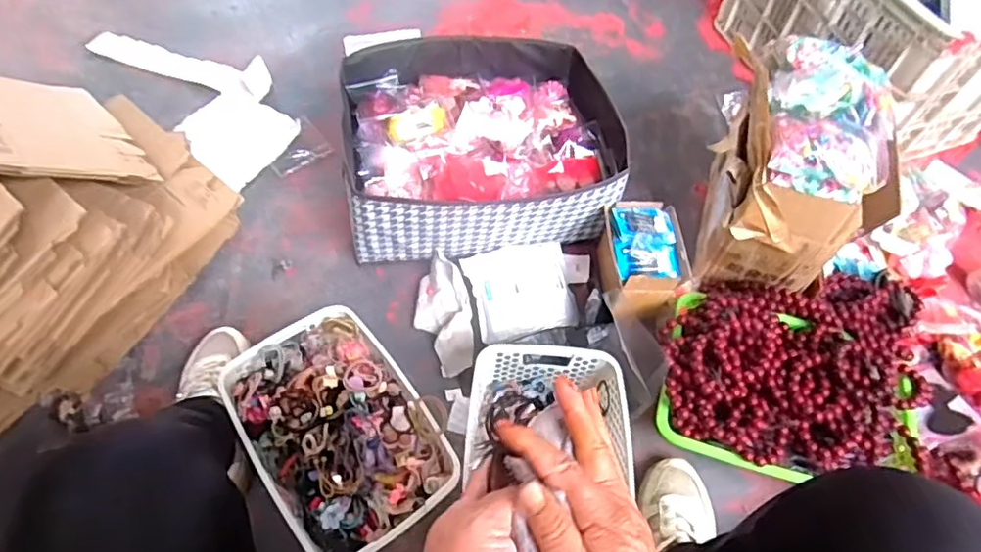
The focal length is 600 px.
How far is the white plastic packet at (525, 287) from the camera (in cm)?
91.4
